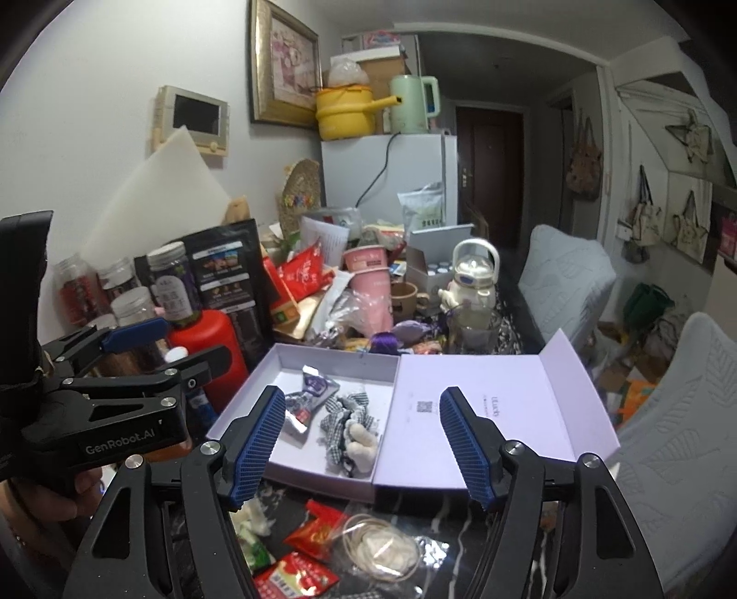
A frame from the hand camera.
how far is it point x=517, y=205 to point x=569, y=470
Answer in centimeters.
402.4 cm

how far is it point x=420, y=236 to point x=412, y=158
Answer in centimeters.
47.6 cm

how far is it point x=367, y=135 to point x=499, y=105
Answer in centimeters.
314.8 cm

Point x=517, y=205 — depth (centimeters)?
321.3 cm

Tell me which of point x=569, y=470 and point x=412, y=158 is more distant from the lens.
point x=412, y=158

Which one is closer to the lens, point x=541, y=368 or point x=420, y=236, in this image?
point x=541, y=368

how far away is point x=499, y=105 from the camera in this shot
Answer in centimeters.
259.4 cm

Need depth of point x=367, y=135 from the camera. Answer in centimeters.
90.5 cm

